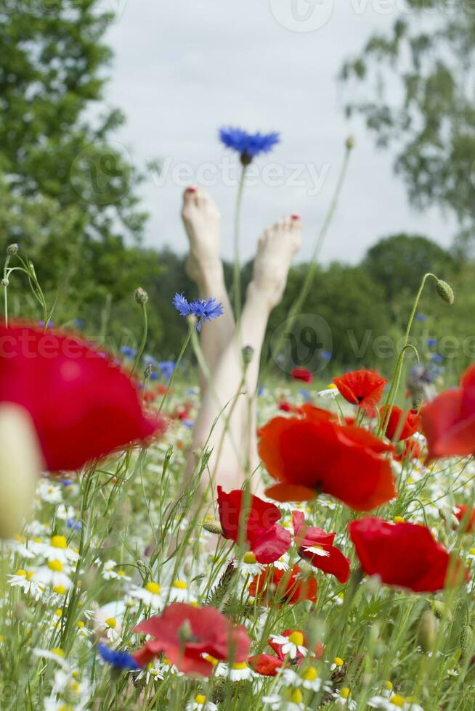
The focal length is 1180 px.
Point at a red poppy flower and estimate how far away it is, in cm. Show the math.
Pixel: (325, 460)
Opposite edges: (260, 440), (394, 482)
Size in pixels = sqrt((394 - 260)**2 + (482 - 440)**2) = 140 px
True size ~ 7.5 cm
Distance from the camera = focal length * true size / size in pixels = 1180 * 7.5 / 140 = 63.2 cm
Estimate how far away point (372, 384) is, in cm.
73.7
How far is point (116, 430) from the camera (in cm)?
59.0
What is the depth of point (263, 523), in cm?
69.0
